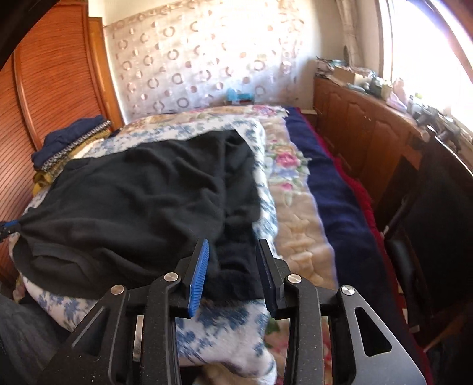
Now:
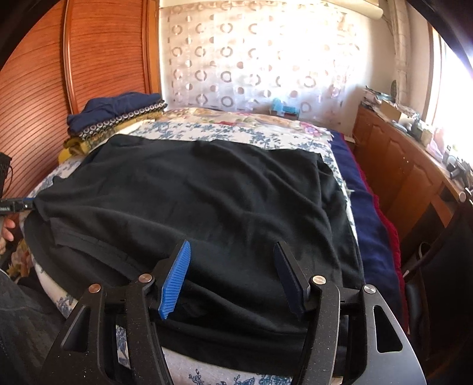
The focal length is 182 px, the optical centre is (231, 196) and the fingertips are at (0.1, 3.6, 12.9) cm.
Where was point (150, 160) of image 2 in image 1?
[92, 175]
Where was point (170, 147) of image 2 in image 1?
[108, 160]
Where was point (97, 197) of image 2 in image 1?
[57, 213]
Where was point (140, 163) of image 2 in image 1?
[84, 179]
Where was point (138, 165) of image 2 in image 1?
[82, 182]
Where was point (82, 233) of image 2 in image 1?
[49, 242]
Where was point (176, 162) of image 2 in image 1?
[110, 172]
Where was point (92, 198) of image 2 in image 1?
[53, 215]
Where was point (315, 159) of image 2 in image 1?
[225, 135]
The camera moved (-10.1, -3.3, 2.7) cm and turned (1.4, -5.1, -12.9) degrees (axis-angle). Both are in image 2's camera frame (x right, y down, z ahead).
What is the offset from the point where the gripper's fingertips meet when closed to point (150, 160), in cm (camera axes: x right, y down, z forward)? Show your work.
Match in image 1: (92, 175)
Lens distortion: too large to triangulate
Depth ~ 28.7 cm
Right of the camera ~ -13.9 cm
Down from the camera ~ -6.2 cm
From the fingertips = (right, down, depth) - fingertips = (-13.9, -6.2, 28.7) - (0.1, 3.6, 12.9) = (-14.0, -9.8, 15.8) cm
Would the fingertips close on that exact spot? no
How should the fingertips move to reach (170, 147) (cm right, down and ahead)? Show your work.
Match in image 1: (108, 160)
Lens distortion: too large to triangulate
Depth ~ 31.6 cm
Right of the camera ~ -11.3 cm
Down from the camera ~ -9.1 cm
From the fingertips = (right, down, depth) - fingertips = (-11.3, -9.1, 31.6) - (0.1, 3.6, 12.9) = (-11.4, -12.7, 18.7) cm
Would the fingertips close on that exact spot? no
